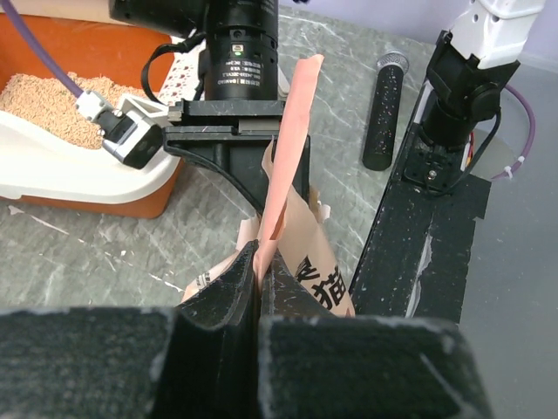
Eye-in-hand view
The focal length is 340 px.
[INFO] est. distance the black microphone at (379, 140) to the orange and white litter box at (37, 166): 394 mm
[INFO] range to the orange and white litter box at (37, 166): 313 mm
